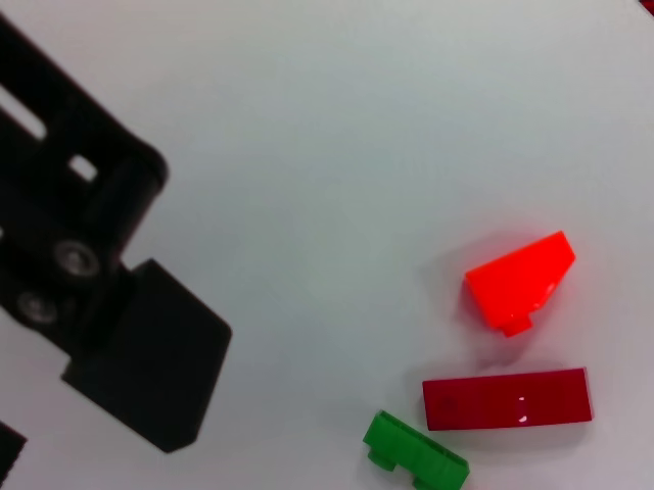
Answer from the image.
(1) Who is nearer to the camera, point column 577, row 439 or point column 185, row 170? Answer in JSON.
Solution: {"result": "point column 577, row 439"}
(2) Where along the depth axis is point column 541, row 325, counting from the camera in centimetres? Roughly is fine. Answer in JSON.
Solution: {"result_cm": 20}
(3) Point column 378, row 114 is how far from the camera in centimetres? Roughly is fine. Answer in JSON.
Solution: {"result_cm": 22}
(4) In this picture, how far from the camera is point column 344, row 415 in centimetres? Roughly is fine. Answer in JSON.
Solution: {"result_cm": 21}
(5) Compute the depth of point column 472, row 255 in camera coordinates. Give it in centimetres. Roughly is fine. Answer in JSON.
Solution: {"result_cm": 21}
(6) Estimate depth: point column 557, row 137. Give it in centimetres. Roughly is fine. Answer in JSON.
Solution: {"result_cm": 21}
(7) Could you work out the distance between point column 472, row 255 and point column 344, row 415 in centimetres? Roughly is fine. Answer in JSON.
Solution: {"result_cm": 7}
